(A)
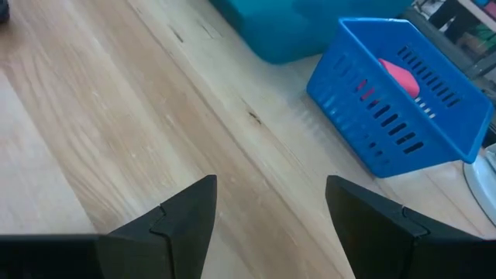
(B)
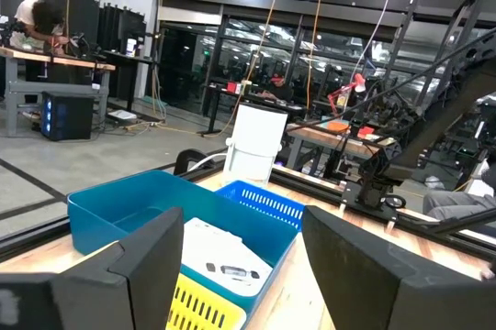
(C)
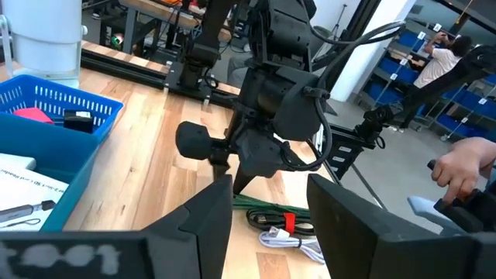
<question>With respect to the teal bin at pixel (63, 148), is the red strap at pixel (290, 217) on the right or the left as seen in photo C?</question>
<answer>right</answer>
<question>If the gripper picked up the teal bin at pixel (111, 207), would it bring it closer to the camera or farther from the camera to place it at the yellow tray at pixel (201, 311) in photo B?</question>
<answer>closer</answer>
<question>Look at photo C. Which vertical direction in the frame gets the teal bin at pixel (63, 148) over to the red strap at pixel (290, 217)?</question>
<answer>down</answer>
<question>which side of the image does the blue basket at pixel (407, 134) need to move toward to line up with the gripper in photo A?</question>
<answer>left</answer>
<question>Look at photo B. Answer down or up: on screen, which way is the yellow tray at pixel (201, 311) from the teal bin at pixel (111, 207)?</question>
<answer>down</answer>
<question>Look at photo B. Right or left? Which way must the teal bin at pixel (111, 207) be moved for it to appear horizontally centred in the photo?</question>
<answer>right</answer>
